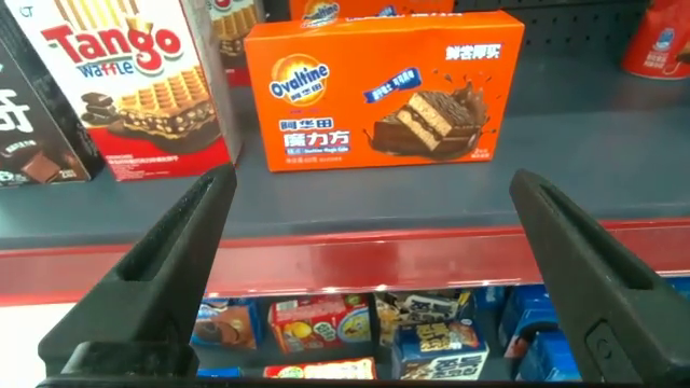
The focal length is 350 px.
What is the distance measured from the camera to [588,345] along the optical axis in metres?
0.082

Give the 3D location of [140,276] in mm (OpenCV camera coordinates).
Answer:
(-47, 18, 81)

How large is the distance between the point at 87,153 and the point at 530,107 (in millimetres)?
394

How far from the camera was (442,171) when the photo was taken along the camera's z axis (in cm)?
26.6

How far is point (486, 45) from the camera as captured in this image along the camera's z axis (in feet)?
0.718

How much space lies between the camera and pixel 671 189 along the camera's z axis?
23.5cm

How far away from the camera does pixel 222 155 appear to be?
26.3 centimetres

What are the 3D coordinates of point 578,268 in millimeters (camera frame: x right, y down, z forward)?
(59, 18, 87)

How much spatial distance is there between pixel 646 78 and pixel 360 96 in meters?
0.349

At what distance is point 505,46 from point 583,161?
4.59 inches

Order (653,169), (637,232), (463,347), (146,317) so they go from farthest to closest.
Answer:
(463,347), (653,169), (637,232), (146,317)

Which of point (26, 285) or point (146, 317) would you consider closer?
point (146, 317)

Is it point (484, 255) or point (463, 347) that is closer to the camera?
point (484, 255)

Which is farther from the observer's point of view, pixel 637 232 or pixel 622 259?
pixel 637 232

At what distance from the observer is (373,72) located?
0.229 metres

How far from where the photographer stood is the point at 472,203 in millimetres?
235

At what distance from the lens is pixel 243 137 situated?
1.030 ft

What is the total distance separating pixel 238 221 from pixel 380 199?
9.7cm

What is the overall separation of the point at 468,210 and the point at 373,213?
0.062 metres

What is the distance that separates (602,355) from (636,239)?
194 millimetres

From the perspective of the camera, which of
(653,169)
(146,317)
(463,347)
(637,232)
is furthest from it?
(463,347)

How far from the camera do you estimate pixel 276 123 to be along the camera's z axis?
0.825 feet

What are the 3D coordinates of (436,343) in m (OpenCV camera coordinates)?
(0.113, 0.178, 0.428)
